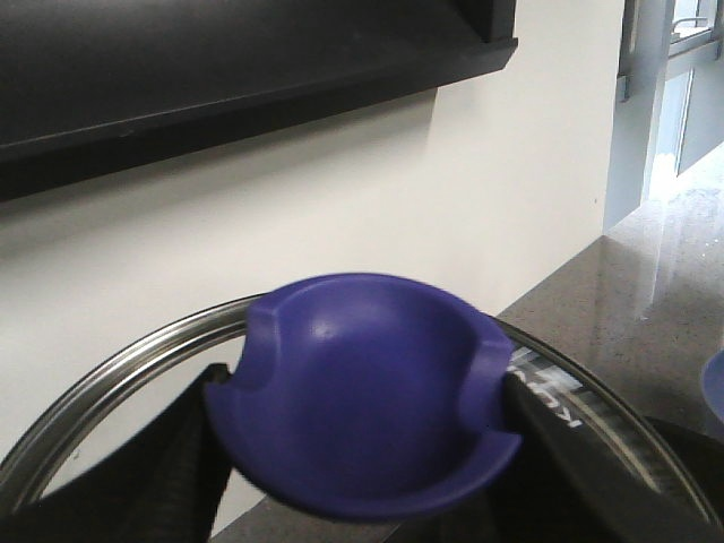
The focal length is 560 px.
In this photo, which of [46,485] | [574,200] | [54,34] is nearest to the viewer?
[46,485]

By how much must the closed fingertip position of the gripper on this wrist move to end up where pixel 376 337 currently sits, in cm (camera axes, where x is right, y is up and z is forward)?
(0.3, 1.4, 0.4)

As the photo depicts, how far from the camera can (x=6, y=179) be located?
218 mm

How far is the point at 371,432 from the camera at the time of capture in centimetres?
10.4

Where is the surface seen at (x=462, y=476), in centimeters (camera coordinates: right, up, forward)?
(1.6, -3.6, 8.8)

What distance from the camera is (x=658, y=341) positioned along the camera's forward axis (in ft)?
1.95

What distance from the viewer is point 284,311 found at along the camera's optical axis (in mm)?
116

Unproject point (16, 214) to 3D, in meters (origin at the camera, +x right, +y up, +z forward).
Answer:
(-0.172, 0.017, 0.279)

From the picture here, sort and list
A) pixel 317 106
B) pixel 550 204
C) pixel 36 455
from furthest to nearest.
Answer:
pixel 550 204 → pixel 317 106 → pixel 36 455

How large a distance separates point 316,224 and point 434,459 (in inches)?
13.23

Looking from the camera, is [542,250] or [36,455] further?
[542,250]

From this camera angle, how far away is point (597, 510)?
0.08 m

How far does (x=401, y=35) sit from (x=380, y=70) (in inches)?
1.51

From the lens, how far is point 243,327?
0.579 ft

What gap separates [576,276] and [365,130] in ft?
1.37

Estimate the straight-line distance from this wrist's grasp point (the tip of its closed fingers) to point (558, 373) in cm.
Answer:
8.0

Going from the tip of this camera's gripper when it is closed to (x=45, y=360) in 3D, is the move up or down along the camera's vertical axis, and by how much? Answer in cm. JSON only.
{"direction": "down", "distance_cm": 2.8}

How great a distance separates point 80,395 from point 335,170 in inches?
11.74

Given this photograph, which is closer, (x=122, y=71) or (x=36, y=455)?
(x=36, y=455)

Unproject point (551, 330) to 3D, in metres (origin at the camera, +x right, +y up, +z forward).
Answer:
(0.209, -0.091, 0.622)

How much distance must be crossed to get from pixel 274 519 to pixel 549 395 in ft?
1.30

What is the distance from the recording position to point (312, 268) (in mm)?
436

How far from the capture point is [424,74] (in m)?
0.38

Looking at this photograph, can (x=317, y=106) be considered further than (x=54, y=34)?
Yes

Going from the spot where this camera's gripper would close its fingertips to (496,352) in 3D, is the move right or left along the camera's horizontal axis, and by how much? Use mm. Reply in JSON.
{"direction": "right", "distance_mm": 27}

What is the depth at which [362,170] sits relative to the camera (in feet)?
1.47
